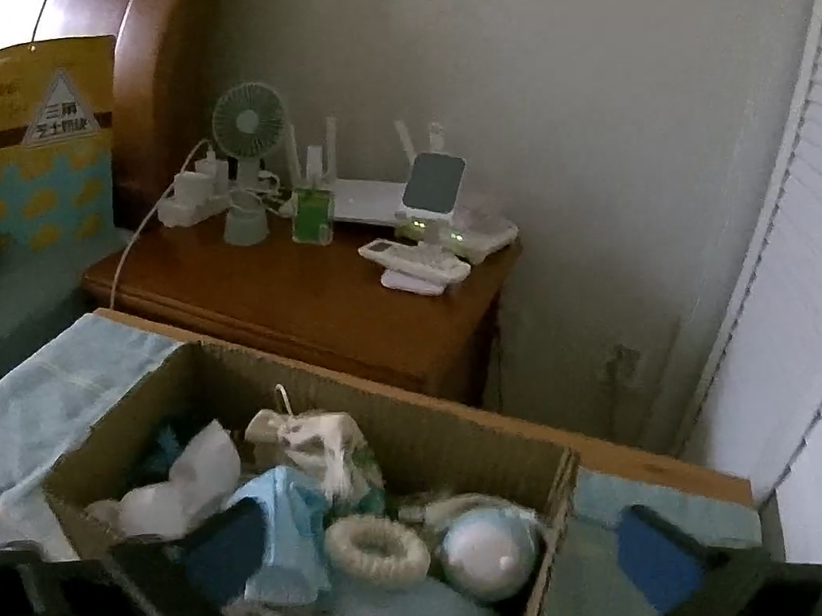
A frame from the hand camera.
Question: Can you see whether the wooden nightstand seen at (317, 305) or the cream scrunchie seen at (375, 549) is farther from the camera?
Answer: The wooden nightstand.

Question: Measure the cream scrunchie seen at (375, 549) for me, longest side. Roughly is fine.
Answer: ~5 cm.

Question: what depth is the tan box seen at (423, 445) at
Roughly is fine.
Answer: ~31 cm.

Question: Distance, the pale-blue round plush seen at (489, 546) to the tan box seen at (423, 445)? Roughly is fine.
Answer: ~7 cm.

